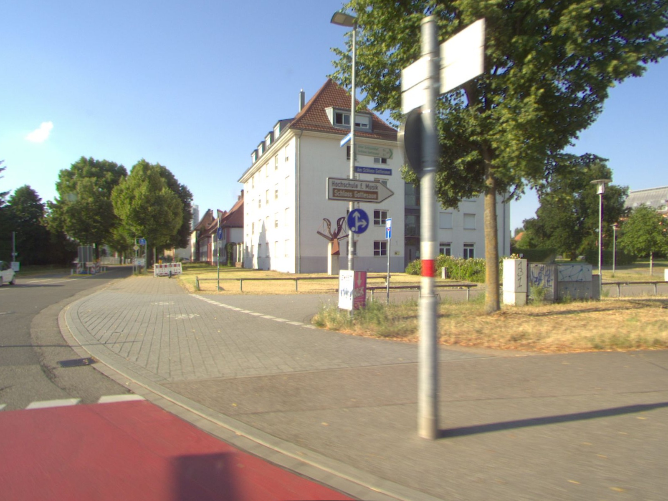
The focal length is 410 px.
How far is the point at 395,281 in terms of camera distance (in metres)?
27.8

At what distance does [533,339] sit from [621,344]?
4.21 ft

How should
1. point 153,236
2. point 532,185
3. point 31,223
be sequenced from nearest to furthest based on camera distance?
1. point 532,185
2. point 153,236
3. point 31,223

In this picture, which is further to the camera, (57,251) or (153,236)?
(57,251)

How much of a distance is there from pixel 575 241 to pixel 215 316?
70221 mm

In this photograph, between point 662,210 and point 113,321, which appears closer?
point 113,321

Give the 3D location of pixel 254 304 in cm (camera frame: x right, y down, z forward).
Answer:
(-273, 178, 1402)

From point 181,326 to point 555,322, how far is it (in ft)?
27.9

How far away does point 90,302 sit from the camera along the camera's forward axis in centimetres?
1463

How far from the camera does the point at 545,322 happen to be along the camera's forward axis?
31.0ft

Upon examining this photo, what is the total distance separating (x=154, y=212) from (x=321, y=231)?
17010 mm

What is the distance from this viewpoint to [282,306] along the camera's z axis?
44.8 ft

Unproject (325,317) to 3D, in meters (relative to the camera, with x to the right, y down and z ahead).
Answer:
(-0.20, 1.46, 9.23)

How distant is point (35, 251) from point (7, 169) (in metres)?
21.6

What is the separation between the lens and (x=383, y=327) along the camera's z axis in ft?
27.4

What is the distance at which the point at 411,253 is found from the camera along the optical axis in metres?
39.4

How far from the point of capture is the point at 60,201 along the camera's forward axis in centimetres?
5513

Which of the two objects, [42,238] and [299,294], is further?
[42,238]

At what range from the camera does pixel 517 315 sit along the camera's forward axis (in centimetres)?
1033

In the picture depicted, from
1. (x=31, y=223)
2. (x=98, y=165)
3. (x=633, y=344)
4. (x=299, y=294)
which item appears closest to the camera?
(x=633, y=344)

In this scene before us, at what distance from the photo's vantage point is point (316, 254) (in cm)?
3487

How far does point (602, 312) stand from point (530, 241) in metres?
76.5

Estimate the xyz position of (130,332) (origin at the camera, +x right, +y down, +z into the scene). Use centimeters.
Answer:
(-428, 167, 853)
